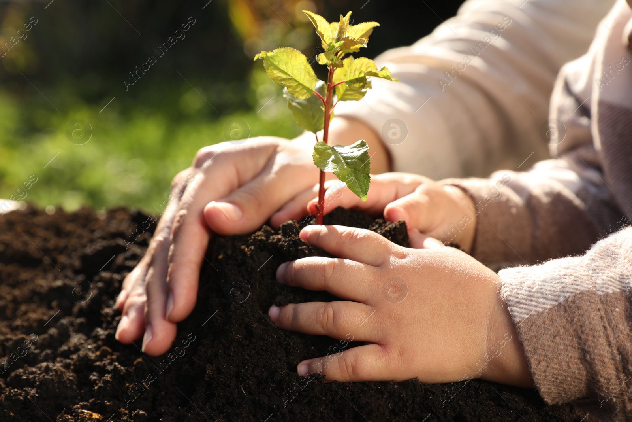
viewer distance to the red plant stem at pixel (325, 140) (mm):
313
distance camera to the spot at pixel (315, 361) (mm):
306
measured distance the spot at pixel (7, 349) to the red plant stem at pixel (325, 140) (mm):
209
